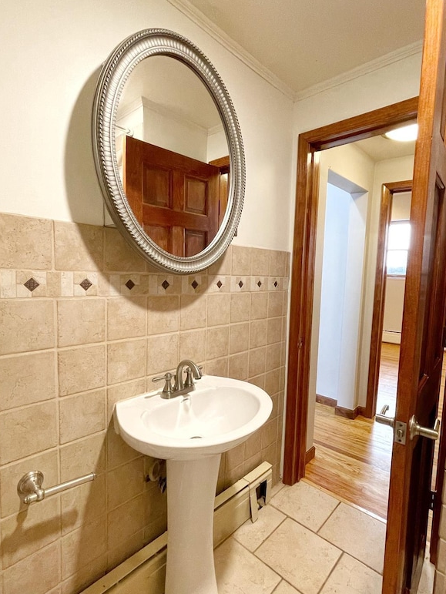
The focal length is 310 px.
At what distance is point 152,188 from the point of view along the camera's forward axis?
109cm

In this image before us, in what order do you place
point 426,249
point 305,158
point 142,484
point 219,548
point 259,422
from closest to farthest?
1. point 426,249
2. point 259,422
3. point 142,484
4. point 219,548
5. point 305,158

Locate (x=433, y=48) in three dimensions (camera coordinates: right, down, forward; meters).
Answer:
(0.46, -0.54, 0.69)

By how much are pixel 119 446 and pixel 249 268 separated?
938mm

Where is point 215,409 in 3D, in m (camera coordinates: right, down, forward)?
(-0.03, 0.45, 1.22)

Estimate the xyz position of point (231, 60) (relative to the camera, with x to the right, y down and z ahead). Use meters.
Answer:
(0.04, -1.04, 1.40)

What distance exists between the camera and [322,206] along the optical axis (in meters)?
2.05

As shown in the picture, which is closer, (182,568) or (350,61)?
(182,568)

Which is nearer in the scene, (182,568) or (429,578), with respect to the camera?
(182,568)

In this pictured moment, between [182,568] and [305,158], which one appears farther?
[305,158]

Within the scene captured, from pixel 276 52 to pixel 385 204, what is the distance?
1.77 meters

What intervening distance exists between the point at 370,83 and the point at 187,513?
6.47 feet

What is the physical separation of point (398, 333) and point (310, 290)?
482 centimetres

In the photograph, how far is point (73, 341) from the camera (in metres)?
0.94

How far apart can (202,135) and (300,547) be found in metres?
1.88

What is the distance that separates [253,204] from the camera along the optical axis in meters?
1.53

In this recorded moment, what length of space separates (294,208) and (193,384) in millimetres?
1137

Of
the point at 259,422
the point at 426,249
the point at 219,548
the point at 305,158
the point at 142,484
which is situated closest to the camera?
the point at 426,249

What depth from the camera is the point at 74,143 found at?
932 millimetres

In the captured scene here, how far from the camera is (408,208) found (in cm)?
540

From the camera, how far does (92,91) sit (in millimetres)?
962

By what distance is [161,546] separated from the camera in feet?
3.80

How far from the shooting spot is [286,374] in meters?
1.82
